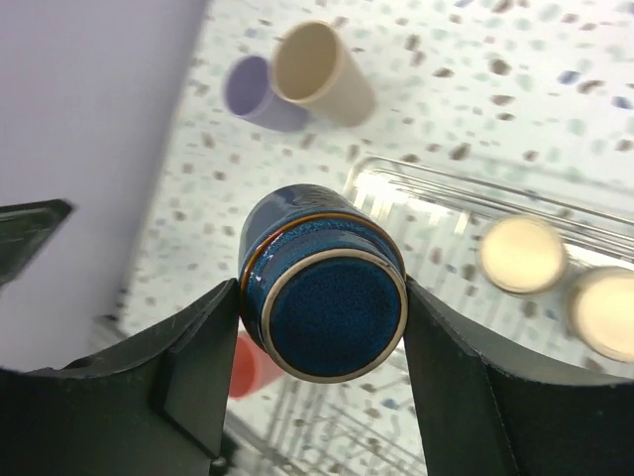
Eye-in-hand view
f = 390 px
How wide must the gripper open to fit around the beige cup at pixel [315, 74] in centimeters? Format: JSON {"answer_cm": 8.2}
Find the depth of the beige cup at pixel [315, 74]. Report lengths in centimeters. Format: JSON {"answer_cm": 46.3}
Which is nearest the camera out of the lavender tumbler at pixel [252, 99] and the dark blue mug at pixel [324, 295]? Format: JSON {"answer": "dark blue mug"}
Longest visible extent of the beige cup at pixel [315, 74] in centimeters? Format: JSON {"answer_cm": 12.6}
